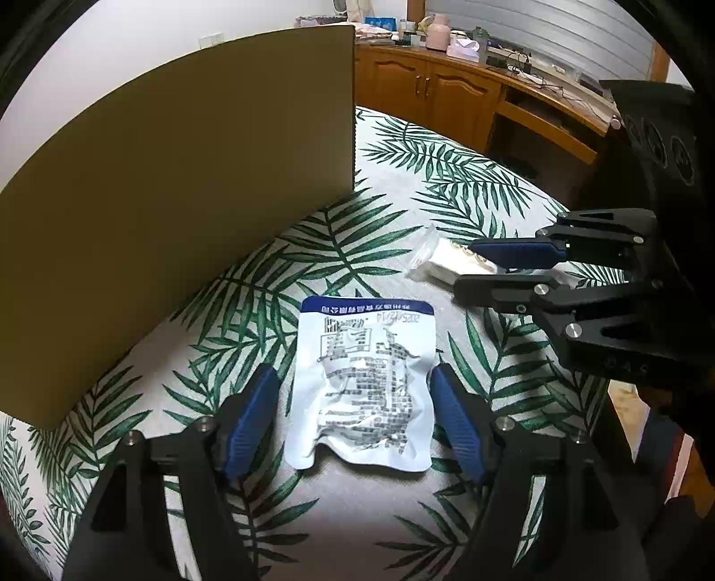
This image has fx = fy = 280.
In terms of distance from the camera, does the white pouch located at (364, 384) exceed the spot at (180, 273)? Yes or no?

no

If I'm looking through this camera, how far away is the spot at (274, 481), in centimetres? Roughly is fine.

The spot at (274, 481) appears at a camera distance of 10 cm.

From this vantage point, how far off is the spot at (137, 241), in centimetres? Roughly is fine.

Looking through the camera, the spot at (137, 241) is about 9 cm away.

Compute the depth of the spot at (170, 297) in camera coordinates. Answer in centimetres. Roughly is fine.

The camera is separated from the spot at (170, 297) by 13 cm.

